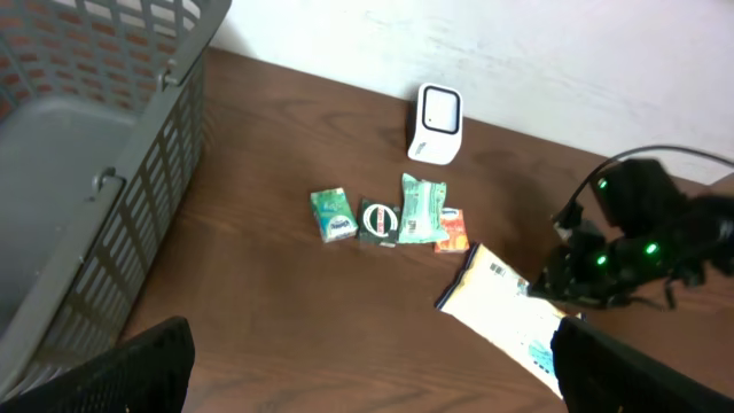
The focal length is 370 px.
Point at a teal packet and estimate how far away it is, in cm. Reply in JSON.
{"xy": [421, 230], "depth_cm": 57.6}
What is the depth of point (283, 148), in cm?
61.4
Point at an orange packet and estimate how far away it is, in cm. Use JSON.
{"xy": [454, 244], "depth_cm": 59.2}
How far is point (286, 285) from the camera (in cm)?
51.2
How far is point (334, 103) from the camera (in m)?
0.692
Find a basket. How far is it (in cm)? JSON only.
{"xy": [103, 64], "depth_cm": 47.4}
